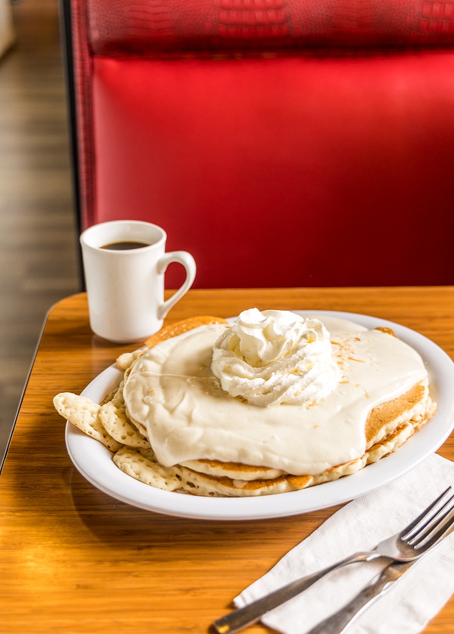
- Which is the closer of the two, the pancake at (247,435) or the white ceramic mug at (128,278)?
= pancake
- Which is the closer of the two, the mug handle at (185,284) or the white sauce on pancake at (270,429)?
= white sauce on pancake
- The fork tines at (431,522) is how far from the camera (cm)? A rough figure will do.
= 64
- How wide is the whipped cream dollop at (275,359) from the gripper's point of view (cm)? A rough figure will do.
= 9
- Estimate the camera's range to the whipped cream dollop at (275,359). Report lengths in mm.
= 711
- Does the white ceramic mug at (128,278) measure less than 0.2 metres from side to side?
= yes
